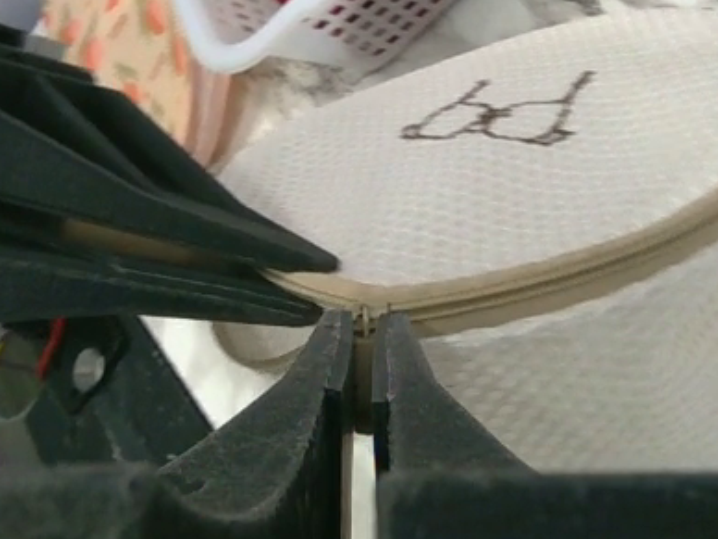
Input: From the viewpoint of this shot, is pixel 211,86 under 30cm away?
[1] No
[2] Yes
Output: [1] No
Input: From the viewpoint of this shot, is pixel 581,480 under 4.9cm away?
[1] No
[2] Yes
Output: [2] Yes
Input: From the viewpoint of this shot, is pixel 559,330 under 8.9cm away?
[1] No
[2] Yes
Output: [1] No
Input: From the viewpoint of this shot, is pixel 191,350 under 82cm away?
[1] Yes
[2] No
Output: [1] Yes
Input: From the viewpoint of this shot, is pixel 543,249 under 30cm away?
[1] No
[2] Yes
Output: [2] Yes
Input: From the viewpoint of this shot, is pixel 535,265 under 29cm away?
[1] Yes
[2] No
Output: [1] Yes
